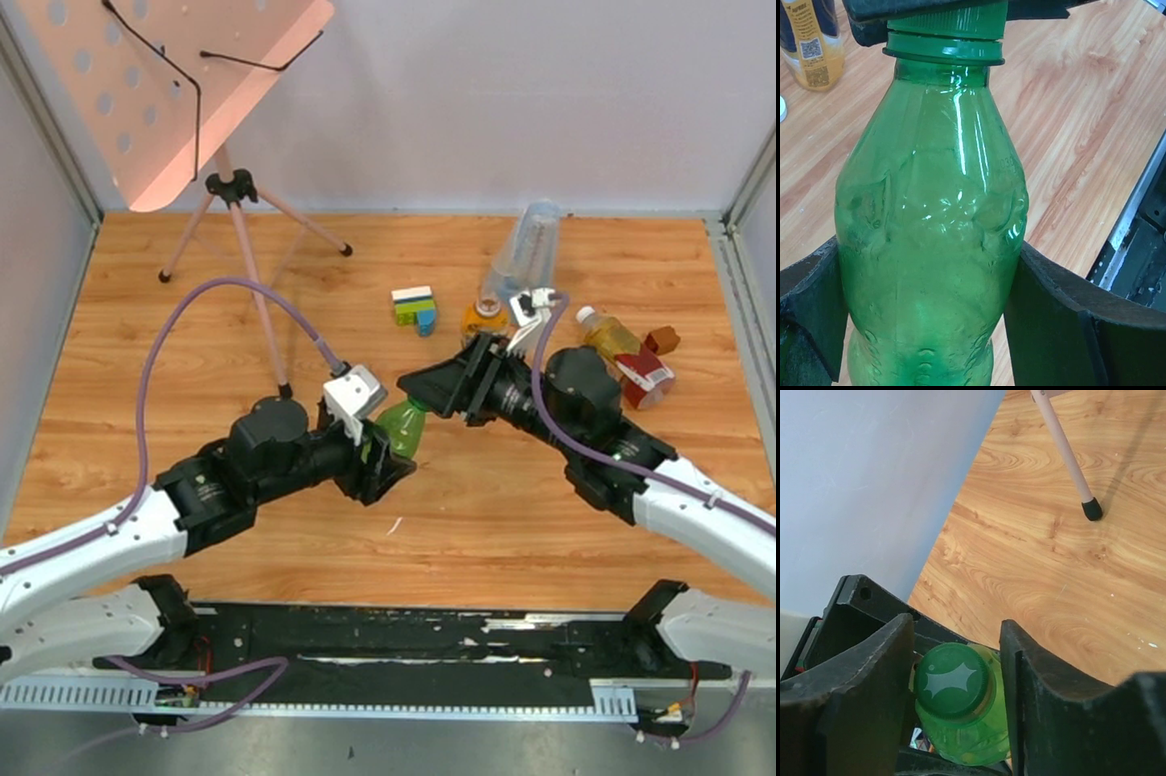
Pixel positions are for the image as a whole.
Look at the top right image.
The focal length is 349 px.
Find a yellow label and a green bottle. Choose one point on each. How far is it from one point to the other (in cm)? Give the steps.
Yellow label: at (807, 40), depth ~ 28.7 cm
Green bottle: at (931, 225), depth ~ 9.1 cm
Gap across the image ~ 17.2 cm
Depth gap = 28.7 - 9.1 = 19.6 cm
Straight-line distance = sqrt(gap across the image**2 + depth gap**2) = sqrt(17.2**2 + 19.6**2) = 26.1 cm
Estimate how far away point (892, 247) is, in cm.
9.5
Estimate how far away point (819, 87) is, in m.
0.341
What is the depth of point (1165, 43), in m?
0.485
